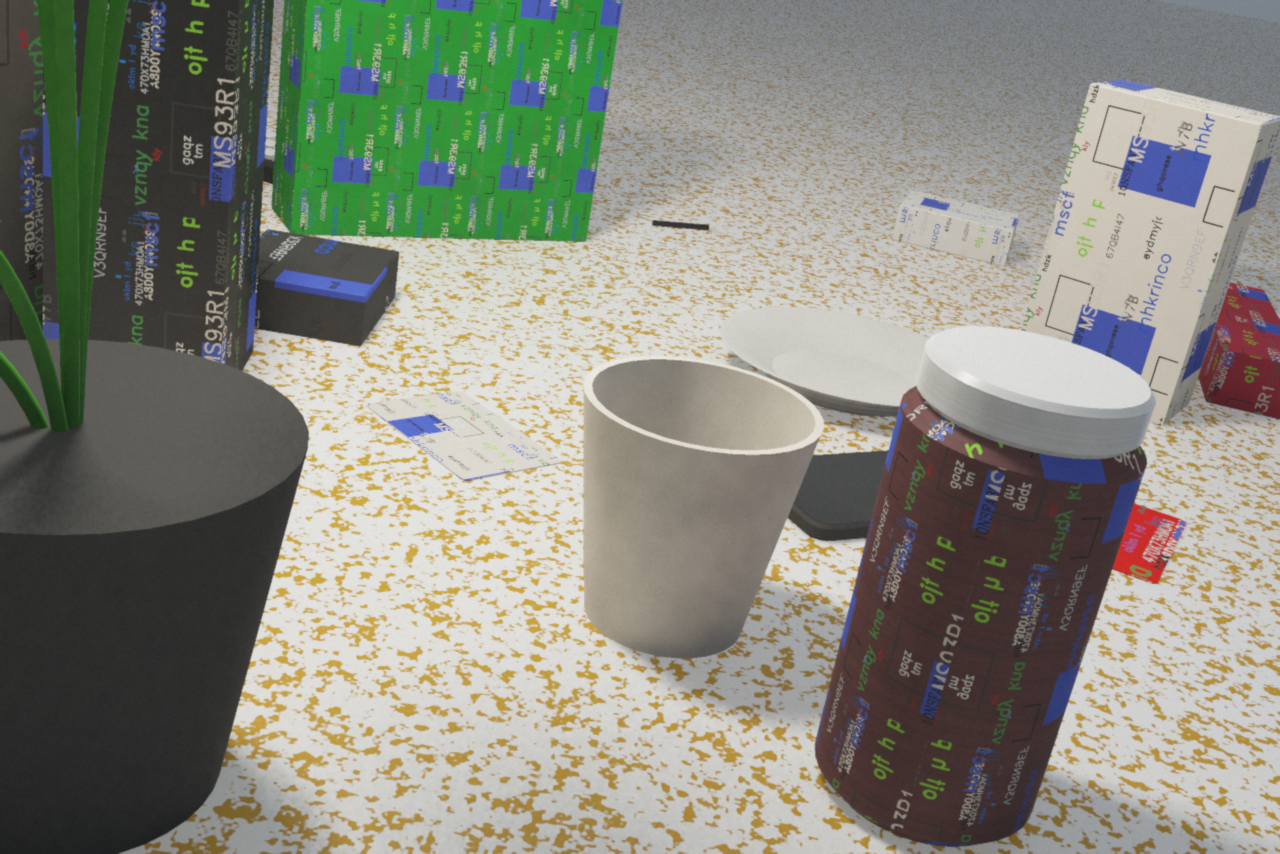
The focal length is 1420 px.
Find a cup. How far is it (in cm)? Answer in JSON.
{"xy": [685, 501], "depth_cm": 47.6}
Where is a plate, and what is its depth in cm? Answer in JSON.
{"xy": [829, 356], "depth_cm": 83.7}
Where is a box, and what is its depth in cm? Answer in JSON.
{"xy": [1244, 354], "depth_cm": 86.9}
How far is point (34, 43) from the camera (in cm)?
61.6
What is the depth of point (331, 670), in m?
0.47
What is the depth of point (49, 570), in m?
0.32
